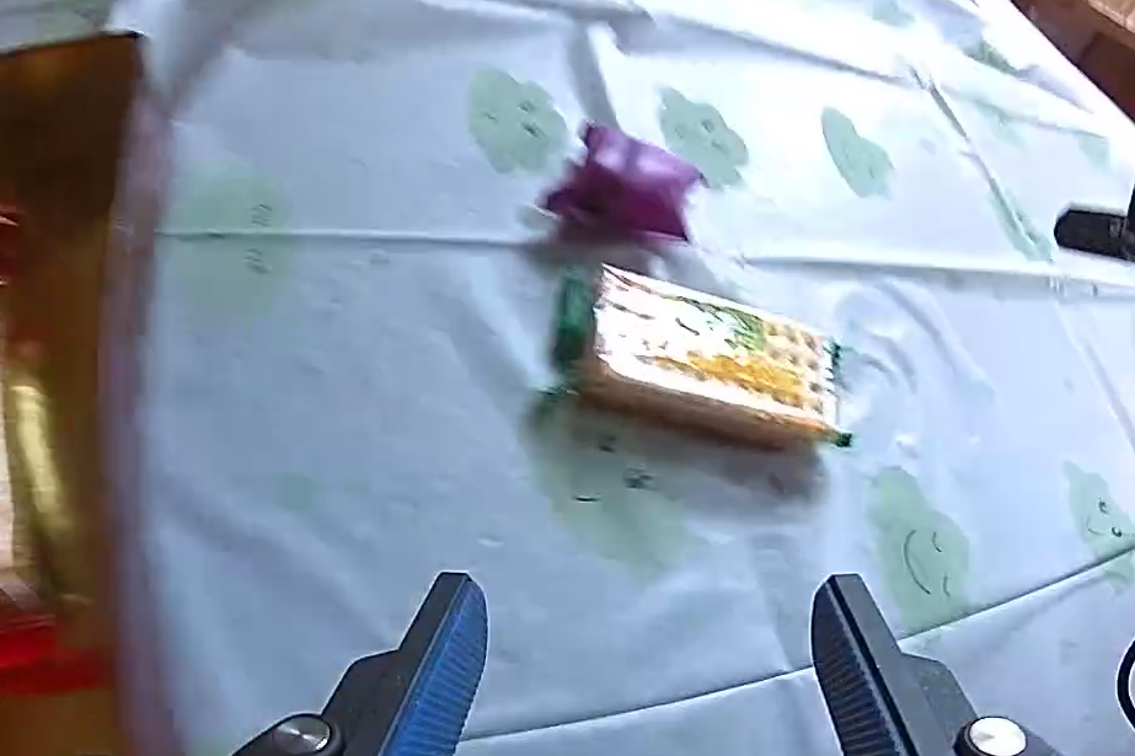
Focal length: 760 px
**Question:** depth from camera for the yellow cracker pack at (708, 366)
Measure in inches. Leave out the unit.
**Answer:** 9.9

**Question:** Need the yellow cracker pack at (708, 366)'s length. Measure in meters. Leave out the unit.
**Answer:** 0.103

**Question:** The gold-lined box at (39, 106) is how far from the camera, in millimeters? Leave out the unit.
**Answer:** 191

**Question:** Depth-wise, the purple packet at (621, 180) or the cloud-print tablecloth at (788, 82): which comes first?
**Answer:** purple packet

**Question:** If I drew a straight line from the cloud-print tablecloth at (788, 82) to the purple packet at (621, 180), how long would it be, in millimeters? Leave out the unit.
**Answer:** 188

